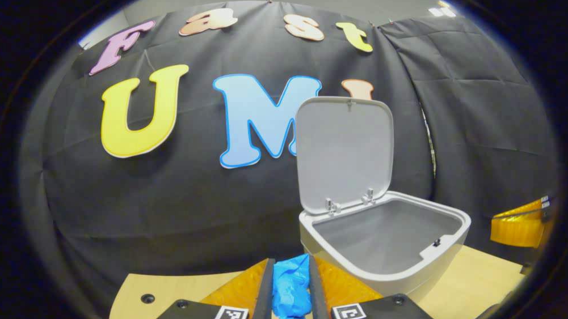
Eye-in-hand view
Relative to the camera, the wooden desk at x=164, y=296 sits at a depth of 12.2 inches.
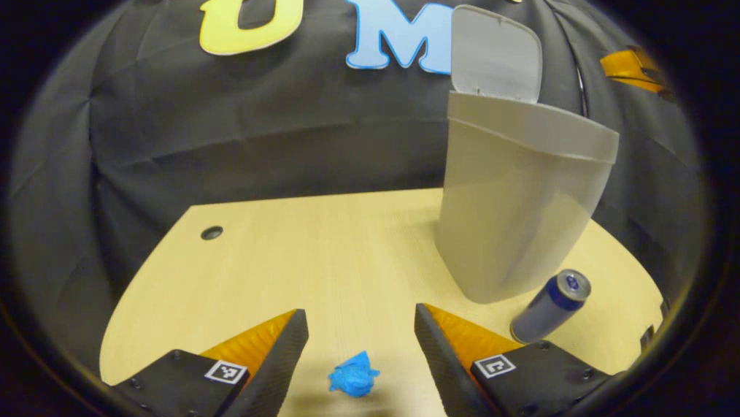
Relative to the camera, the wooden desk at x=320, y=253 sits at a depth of 15.3 inches.
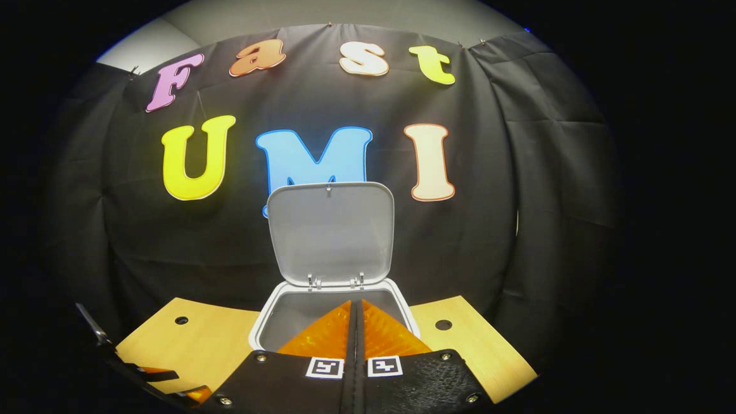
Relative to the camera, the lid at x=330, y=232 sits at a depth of 12.4 inches.
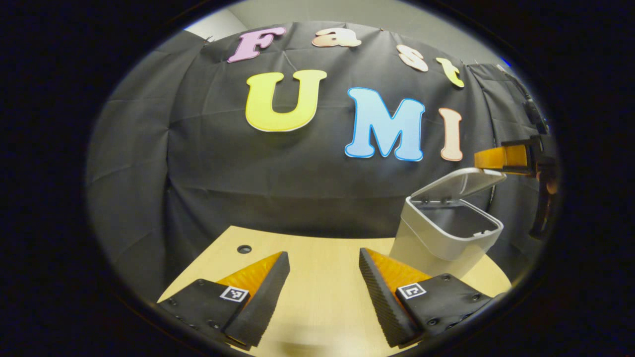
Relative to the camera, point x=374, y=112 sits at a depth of 22.1 inches.
